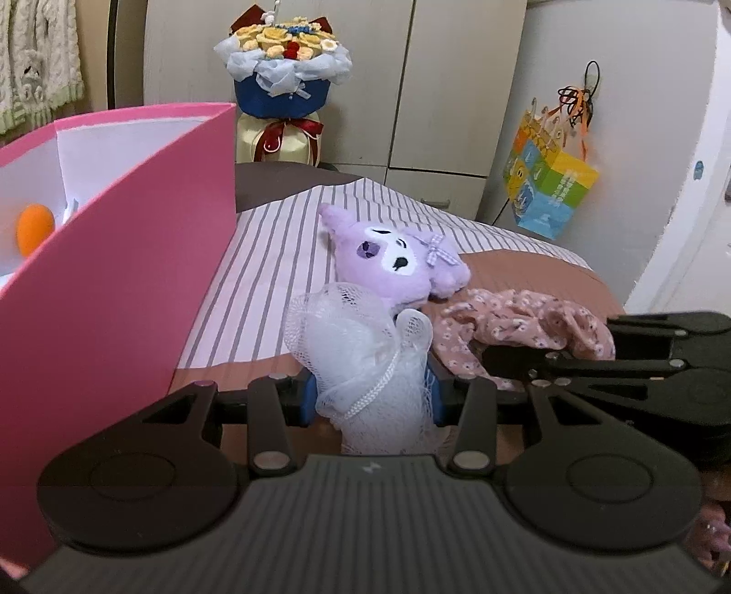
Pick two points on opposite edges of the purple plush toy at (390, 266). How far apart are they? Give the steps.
Real size ≈ 9.5 cm
Endpoints: (335, 251), (464, 286)
Size in pixels = sqrt((464 - 335)^2 + (286 - 251)^2) = 134 px
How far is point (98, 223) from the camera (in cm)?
8.2
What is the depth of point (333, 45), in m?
0.531
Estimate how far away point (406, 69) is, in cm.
78.1
